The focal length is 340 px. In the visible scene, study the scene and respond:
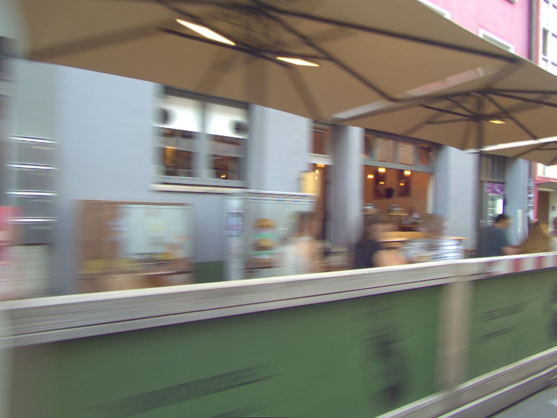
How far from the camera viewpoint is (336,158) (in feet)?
25.2

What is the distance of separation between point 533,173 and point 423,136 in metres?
8.03

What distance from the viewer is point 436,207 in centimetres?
943

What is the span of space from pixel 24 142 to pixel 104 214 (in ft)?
4.07

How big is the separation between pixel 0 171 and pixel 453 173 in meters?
9.82

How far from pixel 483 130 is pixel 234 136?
14.0 feet

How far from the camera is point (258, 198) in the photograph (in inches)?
217

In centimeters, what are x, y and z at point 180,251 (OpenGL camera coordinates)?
(-143, -60, -494)

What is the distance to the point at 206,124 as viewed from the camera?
5.87 m

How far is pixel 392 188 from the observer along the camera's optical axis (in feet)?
38.5

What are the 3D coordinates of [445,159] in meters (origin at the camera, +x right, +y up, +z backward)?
(4.38, 1.24, -9.22)

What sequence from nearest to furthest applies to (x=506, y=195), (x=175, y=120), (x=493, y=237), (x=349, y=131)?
(x=493, y=237)
(x=175, y=120)
(x=349, y=131)
(x=506, y=195)

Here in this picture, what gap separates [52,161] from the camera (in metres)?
4.38

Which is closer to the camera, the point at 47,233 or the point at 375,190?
the point at 47,233

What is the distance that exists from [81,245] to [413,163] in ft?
25.7

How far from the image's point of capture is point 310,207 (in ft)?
20.4

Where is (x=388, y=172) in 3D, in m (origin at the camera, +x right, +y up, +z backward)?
(3.74, 1.20, -11.93)

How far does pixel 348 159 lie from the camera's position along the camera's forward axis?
24.0 ft

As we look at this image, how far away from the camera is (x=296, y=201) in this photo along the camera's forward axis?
591 centimetres

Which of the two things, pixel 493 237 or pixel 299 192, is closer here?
pixel 493 237

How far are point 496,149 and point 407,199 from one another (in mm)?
4012

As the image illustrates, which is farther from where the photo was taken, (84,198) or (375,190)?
(375,190)

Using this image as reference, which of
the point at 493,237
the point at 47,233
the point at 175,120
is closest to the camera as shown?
the point at 47,233
